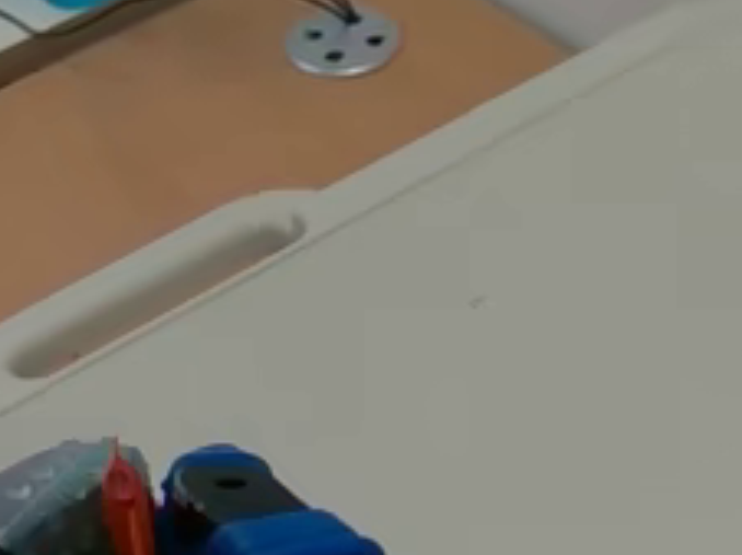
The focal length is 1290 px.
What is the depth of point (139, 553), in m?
0.119
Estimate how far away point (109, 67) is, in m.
0.863
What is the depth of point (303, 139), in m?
0.792
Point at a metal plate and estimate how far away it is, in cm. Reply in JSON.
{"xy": [336, 47], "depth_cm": 84.6}
